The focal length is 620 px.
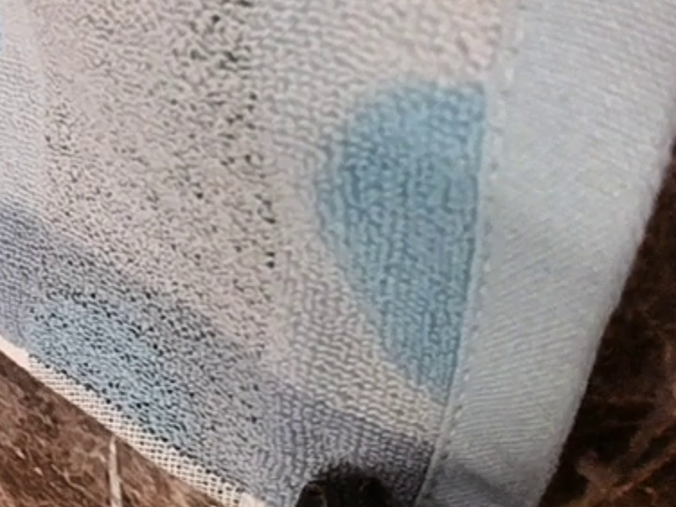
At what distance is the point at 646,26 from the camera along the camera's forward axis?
0.195ft

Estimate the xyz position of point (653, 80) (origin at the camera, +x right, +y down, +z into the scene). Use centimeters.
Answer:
(3.6, -1.9, 6.2)

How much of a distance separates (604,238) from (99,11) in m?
0.087

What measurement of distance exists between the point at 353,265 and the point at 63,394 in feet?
0.279

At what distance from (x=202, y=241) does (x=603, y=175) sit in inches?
2.42

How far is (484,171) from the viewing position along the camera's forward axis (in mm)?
71

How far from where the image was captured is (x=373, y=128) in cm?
7.6

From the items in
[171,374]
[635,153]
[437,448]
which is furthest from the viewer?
[171,374]

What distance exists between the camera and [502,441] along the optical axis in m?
0.082

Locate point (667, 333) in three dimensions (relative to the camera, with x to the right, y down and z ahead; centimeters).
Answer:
(4.3, 1.1, 7.3)

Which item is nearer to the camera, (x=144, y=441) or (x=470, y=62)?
(x=470, y=62)

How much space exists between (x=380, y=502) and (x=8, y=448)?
0.430ft

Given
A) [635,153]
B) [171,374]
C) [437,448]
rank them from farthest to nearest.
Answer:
[171,374]
[437,448]
[635,153]

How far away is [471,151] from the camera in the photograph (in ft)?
0.231

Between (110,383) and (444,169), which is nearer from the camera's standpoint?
(444,169)

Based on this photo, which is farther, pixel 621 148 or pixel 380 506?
pixel 380 506

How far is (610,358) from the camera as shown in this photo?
77mm

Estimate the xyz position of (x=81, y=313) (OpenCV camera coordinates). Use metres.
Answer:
(-0.052, 0.013, 0.118)

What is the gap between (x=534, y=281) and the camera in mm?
73

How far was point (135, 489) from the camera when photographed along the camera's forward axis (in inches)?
5.23

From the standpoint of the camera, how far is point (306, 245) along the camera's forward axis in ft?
0.285
